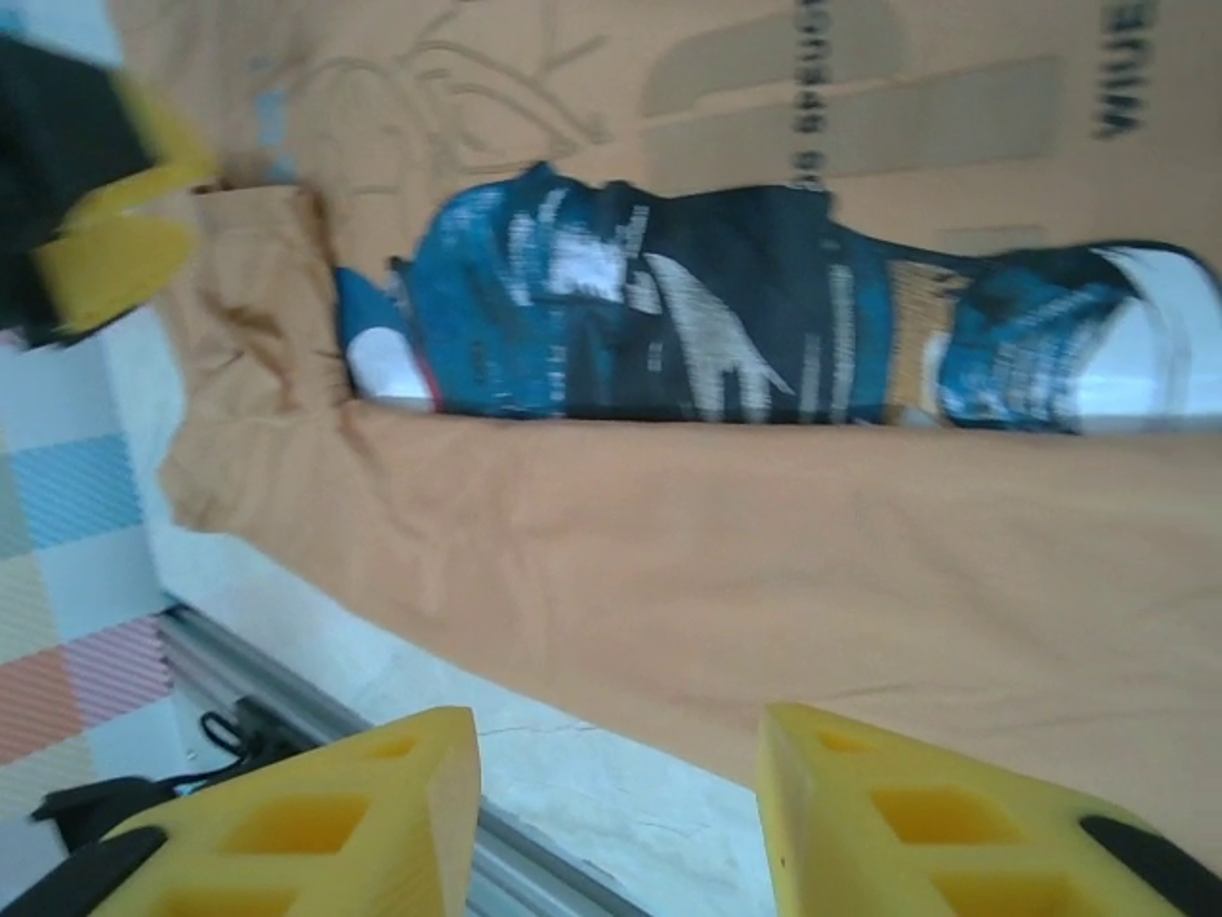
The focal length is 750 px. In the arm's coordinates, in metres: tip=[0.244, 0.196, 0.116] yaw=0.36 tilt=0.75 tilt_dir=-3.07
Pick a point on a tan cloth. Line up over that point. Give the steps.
Tan cloth: at (1003, 600)
Spot straight below the gripper: (929, 520)
Error right in the image ≈ 0.017 m
Error up in the image ≈ -0.015 m
Image right, in the arm's axes = (cos(yaw), sin(yaw)) = (cos(0.36), sin(0.36)) = (0.936, 0.352)
Image up, in the arm's axes = (-sin(yaw), cos(yaw)) = (-0.352, 0.936)
Move = error right × image right + error up × image up = 0.017 × (0.936, 0.352) + (-0.015) × (-0.352, 0.936) = (0.021, -0.008) m
Target = tip + move = (0.244, 0.196) + (0.021, -0.008) = (0.265, 0.188) m
Distance to move = √(0.021² + (-0.008)²) = 0.022 m
Already lined up (within 0.02 m)? 0.022 ≥ 0.02, so no
